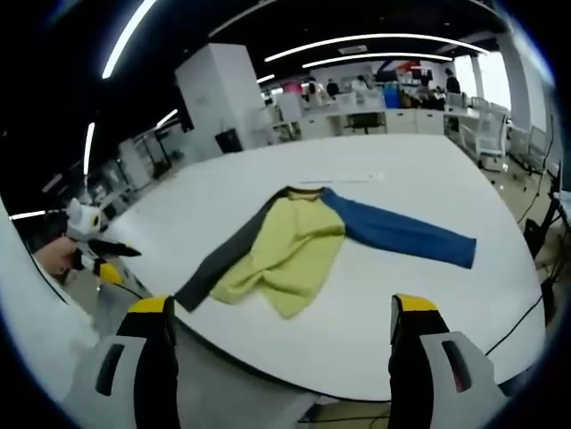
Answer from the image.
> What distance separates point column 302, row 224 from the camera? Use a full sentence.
The camera is separated from point column 302, row 224 by 44.4 cm.
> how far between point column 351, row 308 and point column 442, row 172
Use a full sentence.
From point column 351, row 308 to point column 442, row 172 it is 58.5 cm.
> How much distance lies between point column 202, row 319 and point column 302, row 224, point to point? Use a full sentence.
The real-world distance between point column 202, row 319 and point column 302, row 224 is approximately 30.7 cm.
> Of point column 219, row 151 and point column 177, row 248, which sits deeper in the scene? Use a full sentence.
Between point column 219, row 151 and point column 177, row 248, the object deeper in the scene is point column 219, row 151.
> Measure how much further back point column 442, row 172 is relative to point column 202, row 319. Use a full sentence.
Point column 442, row 172 is farther from the camera than point column 202, row 319 by 16.4 cm.
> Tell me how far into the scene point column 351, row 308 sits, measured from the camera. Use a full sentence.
Point column 351, row 308 sits 26.3 cm from the camera.
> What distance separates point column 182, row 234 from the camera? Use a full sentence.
The distance between the lens and point column 182, row 234 is 62.6 cm.
